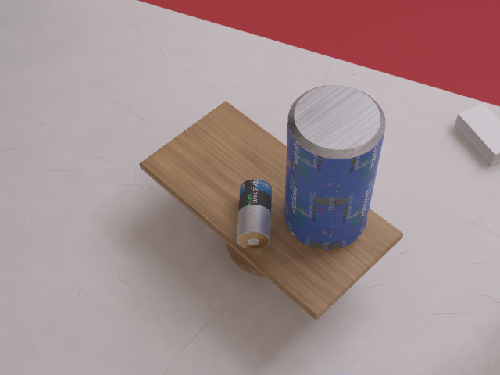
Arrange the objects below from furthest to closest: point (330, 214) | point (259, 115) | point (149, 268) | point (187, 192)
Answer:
1. point (259, 115)
2. point (149, 268)
3. point (187, 192)
4. point (330, 214)

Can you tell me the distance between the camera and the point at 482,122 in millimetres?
718

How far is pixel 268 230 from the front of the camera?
0.562 metres

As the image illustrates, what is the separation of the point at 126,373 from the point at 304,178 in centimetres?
22.4

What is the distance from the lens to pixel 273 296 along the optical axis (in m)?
0.632

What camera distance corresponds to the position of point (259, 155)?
632 millimetres

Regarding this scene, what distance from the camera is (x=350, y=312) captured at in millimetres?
622

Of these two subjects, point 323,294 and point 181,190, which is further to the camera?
point 181,190

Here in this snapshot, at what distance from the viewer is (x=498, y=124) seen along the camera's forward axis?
2.350 feet

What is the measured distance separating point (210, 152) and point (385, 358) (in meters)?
0.225

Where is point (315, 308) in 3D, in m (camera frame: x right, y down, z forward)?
(0.048, 0.090, 0.544)

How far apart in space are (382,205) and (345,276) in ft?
0.474

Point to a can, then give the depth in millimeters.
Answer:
[331, 165], 484 millimeters

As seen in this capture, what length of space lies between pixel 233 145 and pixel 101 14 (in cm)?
31.2

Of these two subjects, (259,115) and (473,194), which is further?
(259,115)

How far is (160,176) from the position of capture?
0.619 meters

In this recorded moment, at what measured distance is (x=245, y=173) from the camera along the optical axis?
62.0cm

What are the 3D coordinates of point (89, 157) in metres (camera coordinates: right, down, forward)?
(-0.159, -0.030, 0.726)
